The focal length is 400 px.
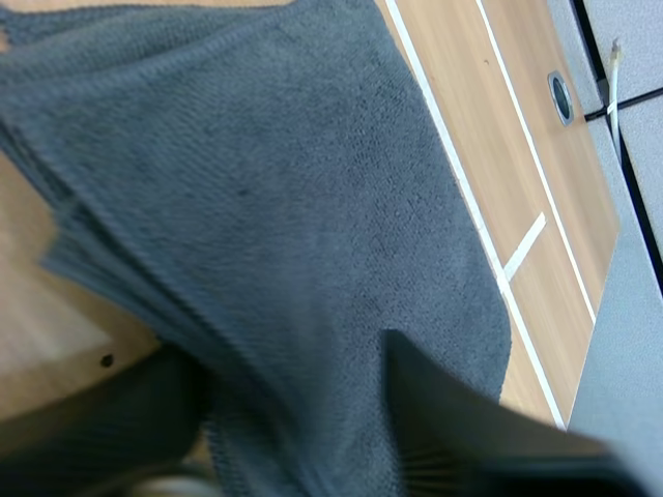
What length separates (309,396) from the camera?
12.7cm

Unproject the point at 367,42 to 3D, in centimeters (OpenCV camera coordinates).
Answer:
(1.3, -9.2, 18.2)

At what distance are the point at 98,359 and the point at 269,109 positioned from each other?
9.1 cm

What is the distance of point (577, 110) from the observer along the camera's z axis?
0.575 meters

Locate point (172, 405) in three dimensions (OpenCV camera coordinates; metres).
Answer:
(-0.038, 0.036, 0.091)

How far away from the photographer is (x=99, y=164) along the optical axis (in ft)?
0.313

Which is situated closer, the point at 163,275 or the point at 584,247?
the point at 163,275

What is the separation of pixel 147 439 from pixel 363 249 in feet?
0.310

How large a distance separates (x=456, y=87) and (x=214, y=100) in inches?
9.02

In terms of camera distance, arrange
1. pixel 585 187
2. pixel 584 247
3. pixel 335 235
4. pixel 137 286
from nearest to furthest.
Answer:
pixel 137 286, pixel 335 235, pixel 584 247, pixel 585 187

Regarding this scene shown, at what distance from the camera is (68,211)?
0.092 m

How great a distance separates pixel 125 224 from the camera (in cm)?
9.6

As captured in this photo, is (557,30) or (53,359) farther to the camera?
(557,30)

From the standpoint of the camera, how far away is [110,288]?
98 mm

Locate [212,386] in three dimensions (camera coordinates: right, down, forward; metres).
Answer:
(-0.034, 0.038, 0.109)

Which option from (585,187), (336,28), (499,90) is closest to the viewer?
(336,28)

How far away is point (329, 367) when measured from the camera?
133 mm

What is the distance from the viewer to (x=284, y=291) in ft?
0.410

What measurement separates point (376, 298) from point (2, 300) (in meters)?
0.111

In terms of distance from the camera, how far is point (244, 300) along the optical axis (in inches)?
4.55

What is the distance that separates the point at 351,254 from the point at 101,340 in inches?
3.26

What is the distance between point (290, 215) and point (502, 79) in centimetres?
33.1

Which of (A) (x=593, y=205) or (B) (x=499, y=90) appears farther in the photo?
(A) (x=593, y=205)
